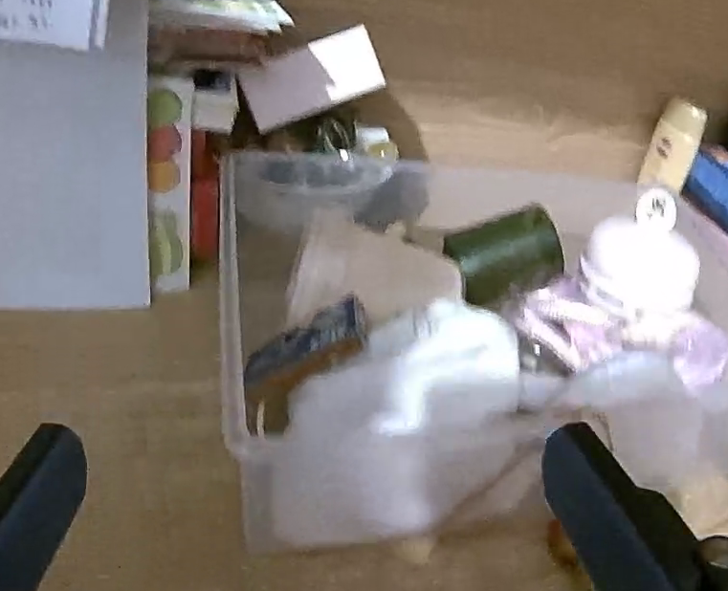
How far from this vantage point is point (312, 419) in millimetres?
192

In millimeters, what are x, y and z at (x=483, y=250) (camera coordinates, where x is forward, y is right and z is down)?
(278, 58, -21)

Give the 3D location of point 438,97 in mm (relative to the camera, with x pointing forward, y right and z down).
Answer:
(387, 53, -136)

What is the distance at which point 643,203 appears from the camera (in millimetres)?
257

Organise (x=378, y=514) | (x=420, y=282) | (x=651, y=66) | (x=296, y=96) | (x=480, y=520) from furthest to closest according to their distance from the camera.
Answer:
(x=651, y=66), (x=296, y=96), (x=420, y=282), (x=480, y=520), (x=378, y=514)

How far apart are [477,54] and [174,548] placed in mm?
349

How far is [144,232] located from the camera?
25.1cm

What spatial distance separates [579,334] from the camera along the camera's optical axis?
10.46 inches

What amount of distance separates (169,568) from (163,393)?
81 mm

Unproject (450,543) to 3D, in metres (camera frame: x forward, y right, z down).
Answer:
(0.205, 0.033, 0.093)

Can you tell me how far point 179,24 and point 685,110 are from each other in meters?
0.387

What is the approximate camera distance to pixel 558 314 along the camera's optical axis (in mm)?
275

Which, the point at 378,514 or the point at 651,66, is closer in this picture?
the point at 378,514

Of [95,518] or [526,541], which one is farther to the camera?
[526,541]

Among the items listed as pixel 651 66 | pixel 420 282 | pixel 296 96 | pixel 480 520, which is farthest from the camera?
pixel 651 66

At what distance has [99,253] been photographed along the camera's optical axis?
0.250 metres

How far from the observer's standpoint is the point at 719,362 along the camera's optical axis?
244 mm

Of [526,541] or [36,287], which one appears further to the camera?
[36,287]

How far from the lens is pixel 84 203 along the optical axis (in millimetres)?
232

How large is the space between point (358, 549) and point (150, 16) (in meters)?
0.221

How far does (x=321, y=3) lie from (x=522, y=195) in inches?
6.58

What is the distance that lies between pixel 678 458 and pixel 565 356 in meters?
0.075

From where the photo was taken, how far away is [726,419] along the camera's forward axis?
19.3cm
